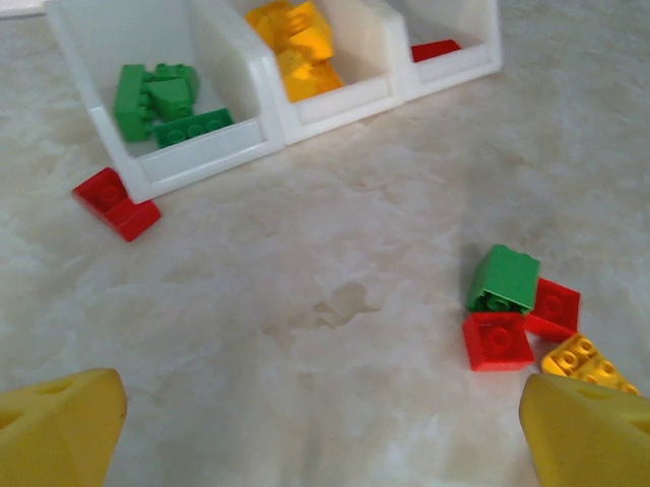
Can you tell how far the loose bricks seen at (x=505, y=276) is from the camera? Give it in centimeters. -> Roughly 25.6 cm from the viewpoint.
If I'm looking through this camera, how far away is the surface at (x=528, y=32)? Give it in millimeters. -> It's 482 mm away.
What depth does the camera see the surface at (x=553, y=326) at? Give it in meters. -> Depth: 0.249 m.
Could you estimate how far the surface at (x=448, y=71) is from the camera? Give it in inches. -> 14.4 in from the camera.
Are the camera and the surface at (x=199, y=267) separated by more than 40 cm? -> No
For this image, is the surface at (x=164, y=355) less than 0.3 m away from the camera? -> Yes
